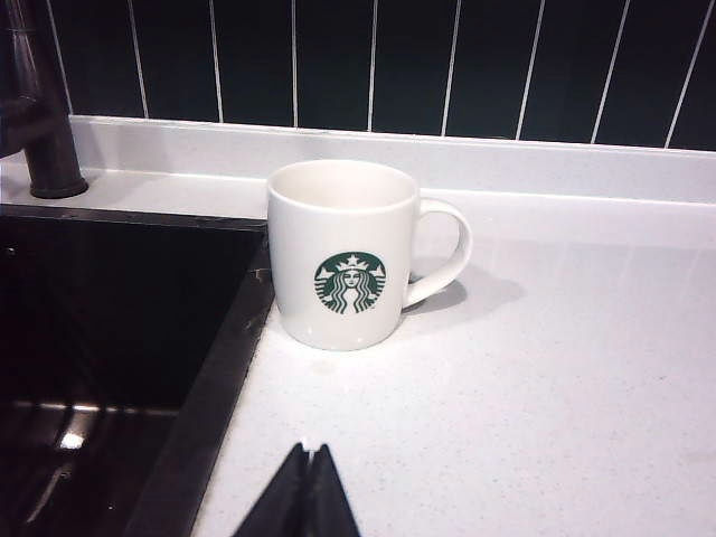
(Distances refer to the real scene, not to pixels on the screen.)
what is distance between pixel (205, 405) and pixel (460, 186)
~37.7 cm
Which is farther from the spot the photo was taken from, pixel (460, 186) or pixel (662, 519)?
That's pixel (460, 186).
Measure how far pixel (557, 121) and pixel (226, 418) are from each other.
44.6 cm
Report the depth value at pixel (205, 405).
Roughly 25.2 cm from the viewpoint.
What's the distance from my viewpoint to pixel (313, 156)?
53.5 cm.
What is the depth value of pixel (226, 418)?
It's about 24.6 cm away.
